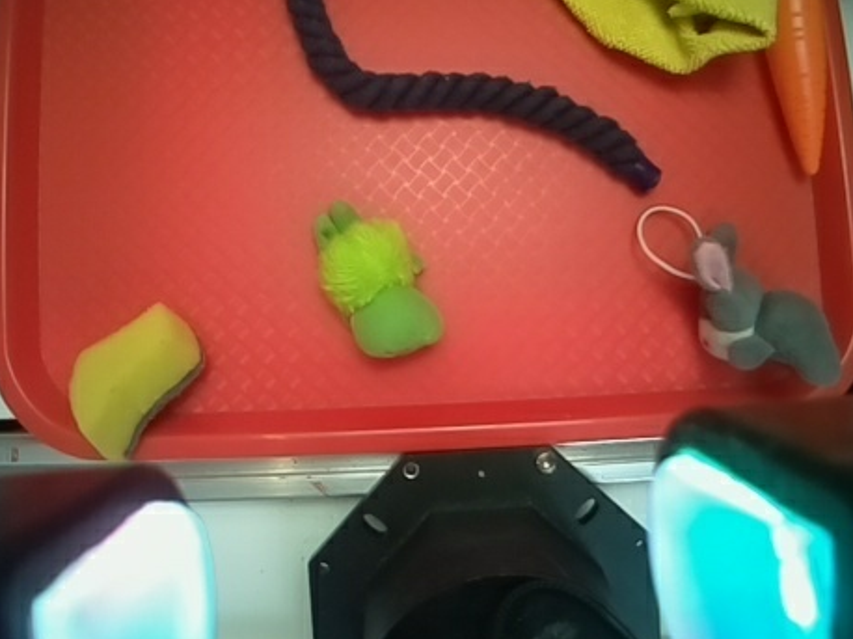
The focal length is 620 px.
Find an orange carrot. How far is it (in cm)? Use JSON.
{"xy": [798, 53], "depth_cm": 28.7}
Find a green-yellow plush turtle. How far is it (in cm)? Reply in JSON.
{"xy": [375, 282], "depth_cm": 26.5}
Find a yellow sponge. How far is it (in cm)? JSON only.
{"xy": [133, 375], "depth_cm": 26.1}
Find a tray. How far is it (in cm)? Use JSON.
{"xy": [151, 53], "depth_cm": 29.7}
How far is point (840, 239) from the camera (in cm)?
29.1
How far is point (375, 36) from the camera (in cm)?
30.0
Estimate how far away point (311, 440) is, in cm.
27.4
